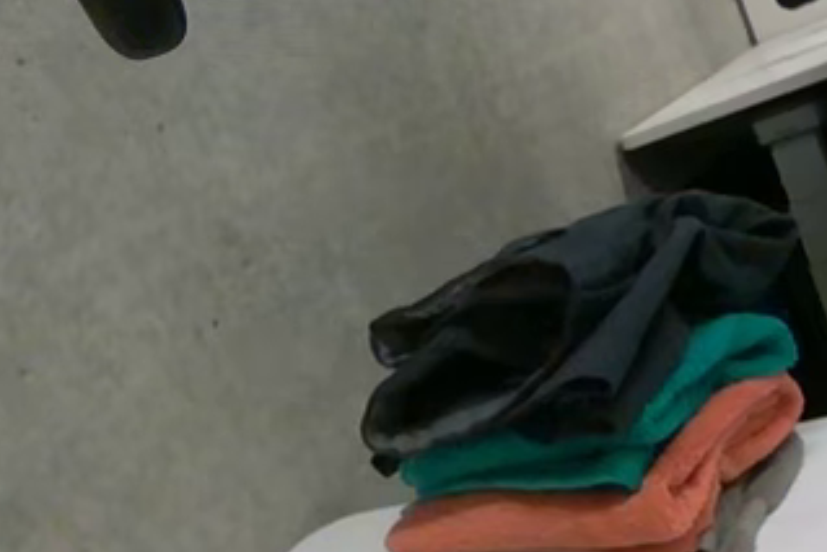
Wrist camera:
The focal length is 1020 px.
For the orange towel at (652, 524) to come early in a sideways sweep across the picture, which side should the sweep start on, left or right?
right
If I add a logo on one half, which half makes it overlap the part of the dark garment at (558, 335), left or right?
right
